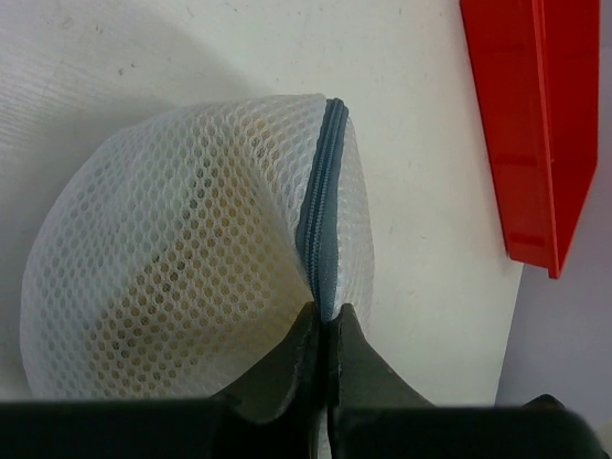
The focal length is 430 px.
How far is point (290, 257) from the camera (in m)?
0.15
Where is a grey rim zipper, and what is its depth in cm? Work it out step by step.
Location: (317, 230)
Opposite edges: (301, 208), (337, 211)
Size in pixels = √((337 - 301)² + (211 - 208)²) = 36 px
Actual size ≈ 1.2 cm
Depth = focal length × actual size / size in pixels = 430 × 1.2 / 36 = 14.3 cm
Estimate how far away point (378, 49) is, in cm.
33.9
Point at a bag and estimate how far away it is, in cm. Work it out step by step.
Location: (216, 216)
Opposite edges: (25, 270), (369, 230)
Size in pixels = √((369 - 25)² + (270 - 230)²) = 346 px
Actual size ≈ 12.3 cm
Depth = focal length × actual size / size in pixels = 430 × 12.3 / 346 = 15.3 cm
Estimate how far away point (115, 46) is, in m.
0.19
